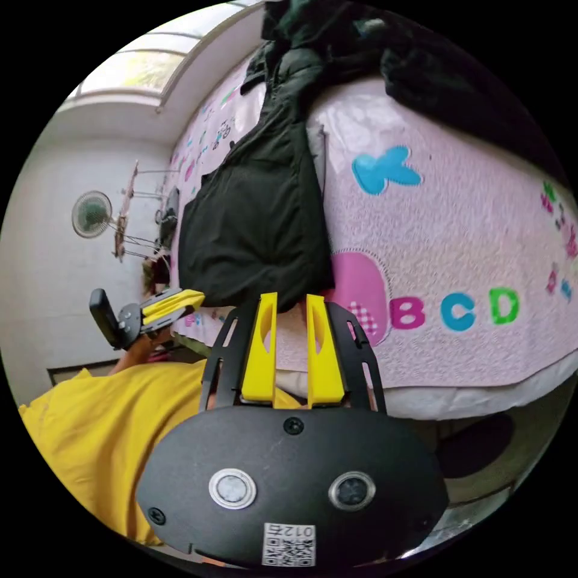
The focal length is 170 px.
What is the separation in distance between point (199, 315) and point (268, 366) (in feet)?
1.65

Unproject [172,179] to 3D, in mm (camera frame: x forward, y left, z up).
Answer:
(924, 904, 891)

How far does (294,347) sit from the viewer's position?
0.24m

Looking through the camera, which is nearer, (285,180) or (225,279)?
(285,180)

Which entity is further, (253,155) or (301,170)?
(253,155)

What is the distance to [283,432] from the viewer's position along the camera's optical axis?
42mm

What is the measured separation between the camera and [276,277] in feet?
0.70

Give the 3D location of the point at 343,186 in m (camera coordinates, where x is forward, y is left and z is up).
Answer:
(0.170, -0.064, 0.129)

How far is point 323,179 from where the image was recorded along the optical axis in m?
0.19

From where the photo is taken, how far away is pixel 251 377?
0.07m

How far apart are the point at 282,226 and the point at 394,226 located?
0.427 ft

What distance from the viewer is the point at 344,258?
0.581 feet

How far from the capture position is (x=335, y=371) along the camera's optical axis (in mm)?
67

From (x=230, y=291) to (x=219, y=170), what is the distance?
31.4cm

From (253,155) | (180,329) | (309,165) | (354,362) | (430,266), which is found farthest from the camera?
(180,329)

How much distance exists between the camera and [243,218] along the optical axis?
0.25m

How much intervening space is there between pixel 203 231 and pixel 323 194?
320 mm

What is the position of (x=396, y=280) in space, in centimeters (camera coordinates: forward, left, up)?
(14.7, -10.6, 1.5)

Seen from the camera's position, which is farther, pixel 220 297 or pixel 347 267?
pixel 220 297

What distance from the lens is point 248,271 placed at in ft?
0.83

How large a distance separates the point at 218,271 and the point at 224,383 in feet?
0.96

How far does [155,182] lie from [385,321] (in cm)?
206.3

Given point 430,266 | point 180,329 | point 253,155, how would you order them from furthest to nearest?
1. point 180,329
2. point 253,155
3. point 430,266
